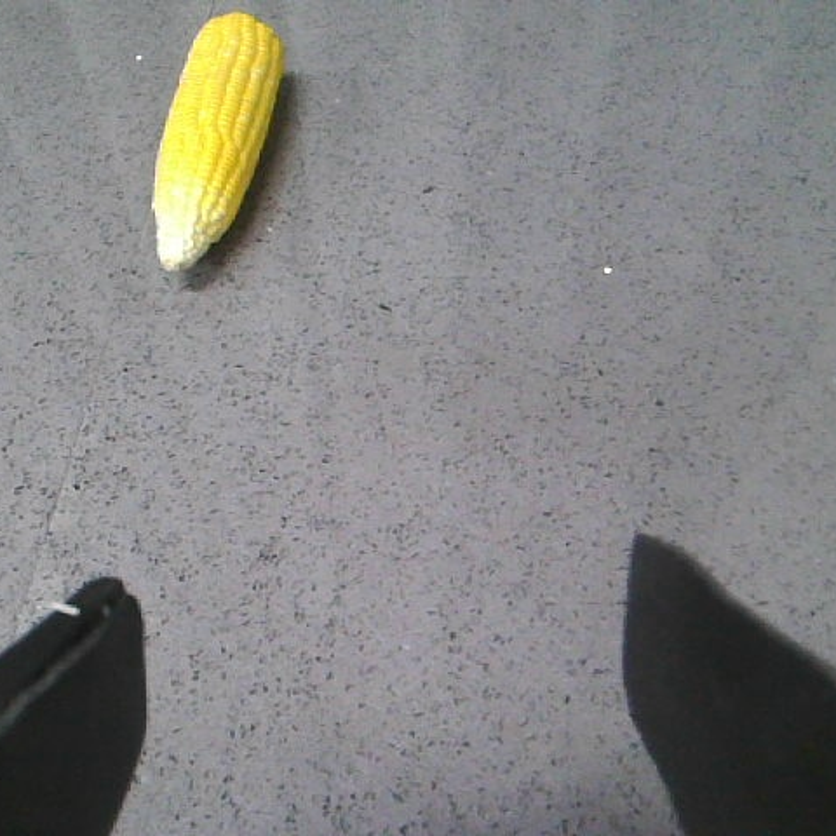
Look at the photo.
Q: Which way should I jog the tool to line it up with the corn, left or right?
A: Left.
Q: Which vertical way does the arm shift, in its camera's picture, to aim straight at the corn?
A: Up.
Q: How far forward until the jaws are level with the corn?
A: ~13.3 inches.
